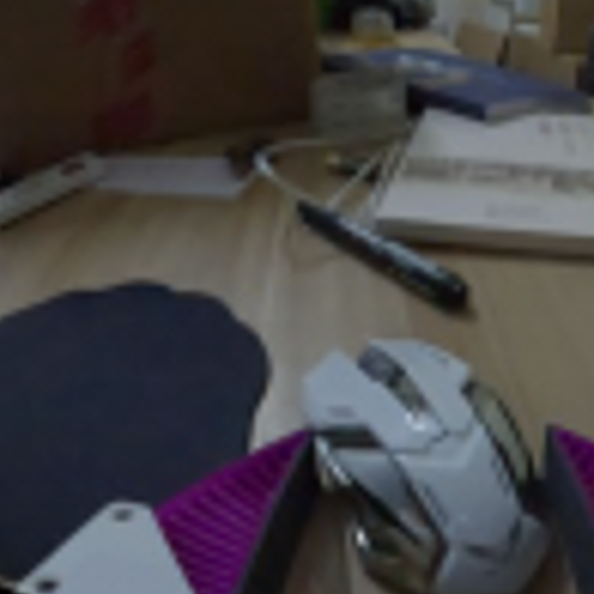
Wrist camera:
closer to viewer the spot at (433,112) vs the spot at (227,554)	The spot at (227,554)
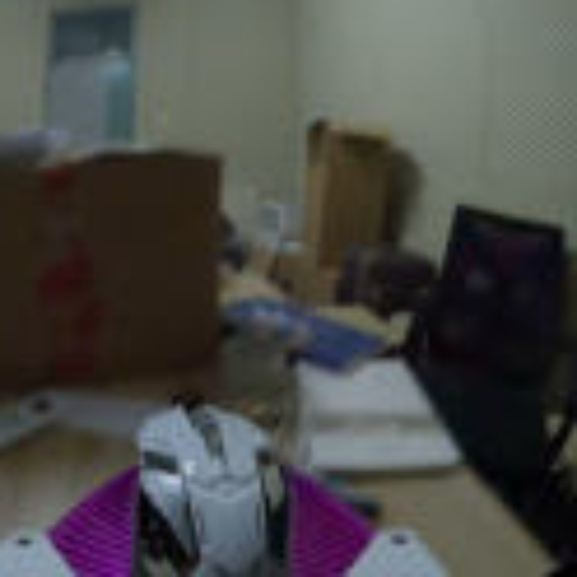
closer to viewer the spot at (104,132) vs the spot at (342,48)	The spot at (342,48)
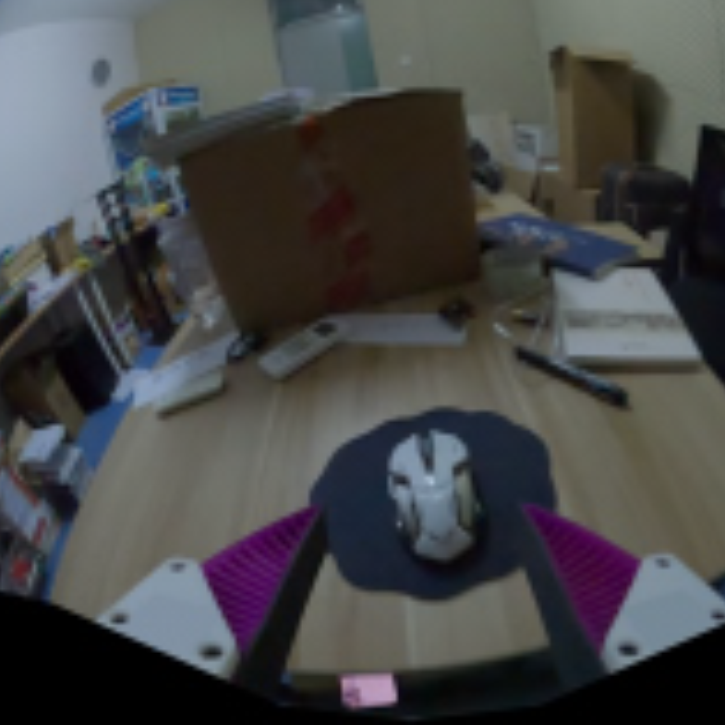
closer to viewer the spot at (551,173) vs the spot at (450,602)	The spot at (450,602)
